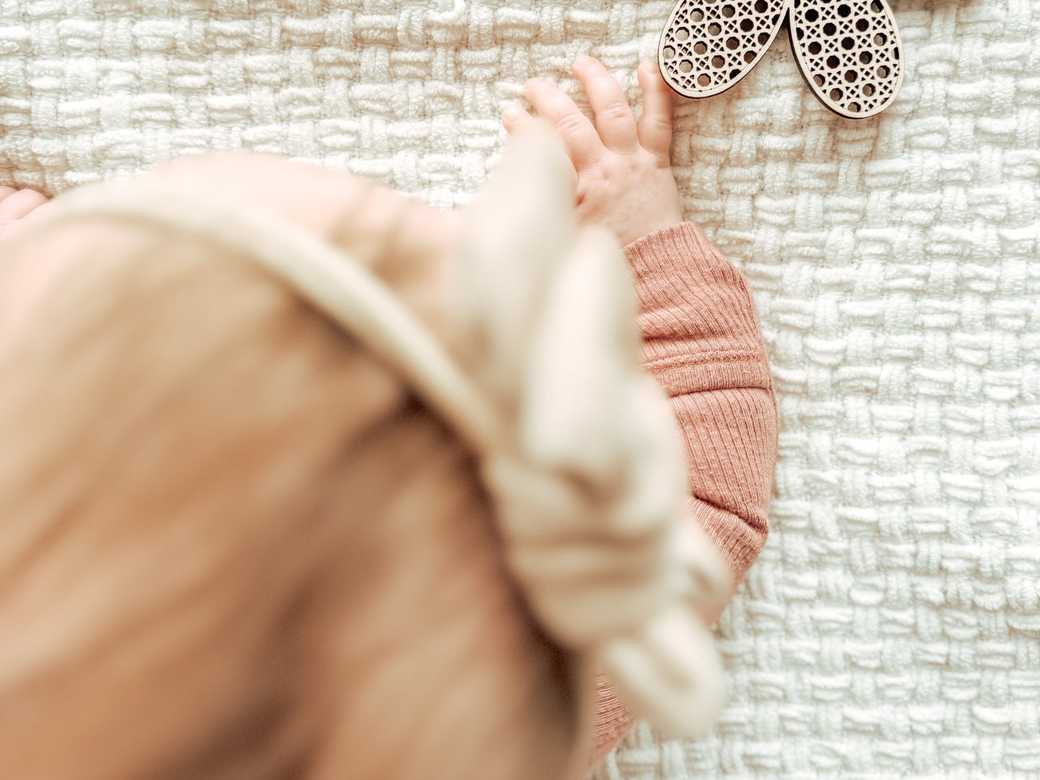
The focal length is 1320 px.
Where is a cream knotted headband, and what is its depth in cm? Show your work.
Location: (529, 414)
Opposite edges: (154, 180), (720, 703)
Size in pixels = √((720 - 154)² + (703 - 180)²) = 771 px
Real size ≈ 14.8 cm
Depth = focal length × real size / size in pixels = 1320 × 14.8 / 771 = 25.3 cm
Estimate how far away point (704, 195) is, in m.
0.497
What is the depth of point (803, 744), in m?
0.502
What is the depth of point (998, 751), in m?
0.498
